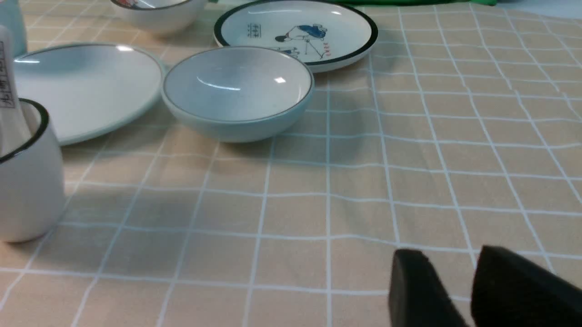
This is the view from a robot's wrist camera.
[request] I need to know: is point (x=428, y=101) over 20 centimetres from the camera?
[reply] yes
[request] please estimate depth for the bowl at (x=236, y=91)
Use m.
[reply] 0.400 metres
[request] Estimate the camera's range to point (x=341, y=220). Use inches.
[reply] 11.6 inches
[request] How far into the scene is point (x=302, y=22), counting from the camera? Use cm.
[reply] 53.2 centimetres
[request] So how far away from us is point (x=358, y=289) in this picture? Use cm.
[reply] 25.4 centimetres
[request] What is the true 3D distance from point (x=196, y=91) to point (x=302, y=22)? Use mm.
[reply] 219 millimetres
